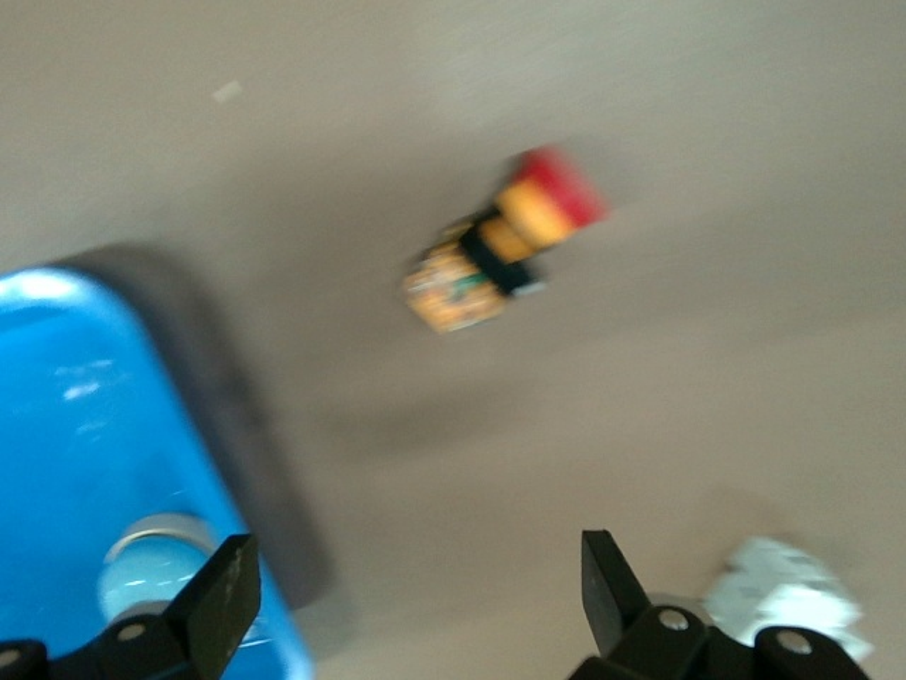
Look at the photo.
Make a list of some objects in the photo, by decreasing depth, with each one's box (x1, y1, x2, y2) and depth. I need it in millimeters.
- blue plastic bin: [0, 268, 313, 680]; 269 mm
- yellow toy figure: [405, 147, 607, 333]; 215 mm

